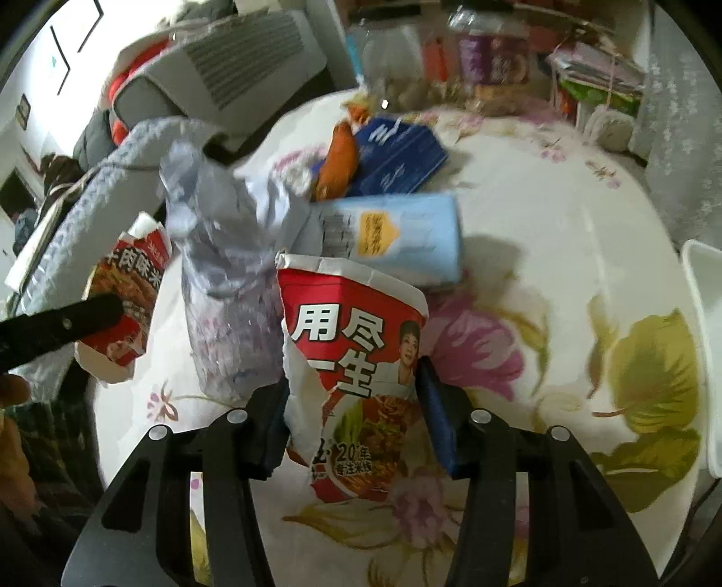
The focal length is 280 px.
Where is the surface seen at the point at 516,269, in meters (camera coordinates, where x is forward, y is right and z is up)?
(0.160, 0.101, 0.016)

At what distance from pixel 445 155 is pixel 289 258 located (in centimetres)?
20.5

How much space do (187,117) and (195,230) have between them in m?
0.52

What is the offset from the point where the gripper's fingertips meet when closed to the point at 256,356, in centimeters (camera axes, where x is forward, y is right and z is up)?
(0.6, -5.6, 0.4)

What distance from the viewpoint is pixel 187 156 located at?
3.48 inches

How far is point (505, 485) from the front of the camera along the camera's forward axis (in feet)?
0.16

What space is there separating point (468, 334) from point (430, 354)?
0.080 feet

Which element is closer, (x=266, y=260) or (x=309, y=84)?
(x=266, y=260)

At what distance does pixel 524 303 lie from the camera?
0.15 meters

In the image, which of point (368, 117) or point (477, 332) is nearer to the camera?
point (477, 332)

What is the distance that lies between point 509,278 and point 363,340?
0.12 m

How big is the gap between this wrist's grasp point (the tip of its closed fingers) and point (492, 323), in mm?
79

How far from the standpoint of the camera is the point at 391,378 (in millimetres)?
97

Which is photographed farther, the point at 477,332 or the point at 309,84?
the point at 309,84

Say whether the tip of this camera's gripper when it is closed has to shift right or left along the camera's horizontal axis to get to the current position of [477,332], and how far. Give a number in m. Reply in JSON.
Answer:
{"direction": "right", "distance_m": 0.065}

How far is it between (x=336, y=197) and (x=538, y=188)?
0.560 feet

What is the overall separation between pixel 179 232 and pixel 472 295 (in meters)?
0.16

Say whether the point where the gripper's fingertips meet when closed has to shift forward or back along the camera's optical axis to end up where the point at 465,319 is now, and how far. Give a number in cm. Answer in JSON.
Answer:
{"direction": "forward", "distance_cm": 2.4}

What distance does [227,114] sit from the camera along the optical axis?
489 mm

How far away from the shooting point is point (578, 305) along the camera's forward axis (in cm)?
13.5

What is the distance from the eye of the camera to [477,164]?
0.727ft

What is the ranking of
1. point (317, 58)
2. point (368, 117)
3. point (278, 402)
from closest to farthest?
point (278, 402) < point (368, 117) < point (317, 58)

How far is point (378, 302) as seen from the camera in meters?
0.10

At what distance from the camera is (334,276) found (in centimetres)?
9.6

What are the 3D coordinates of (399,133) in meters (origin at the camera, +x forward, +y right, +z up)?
(0.213, 0.033, 0.141)

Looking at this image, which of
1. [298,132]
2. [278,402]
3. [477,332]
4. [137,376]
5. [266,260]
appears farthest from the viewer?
[298,132]

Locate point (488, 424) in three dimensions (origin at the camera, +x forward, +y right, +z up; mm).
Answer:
(71, 38, -39)
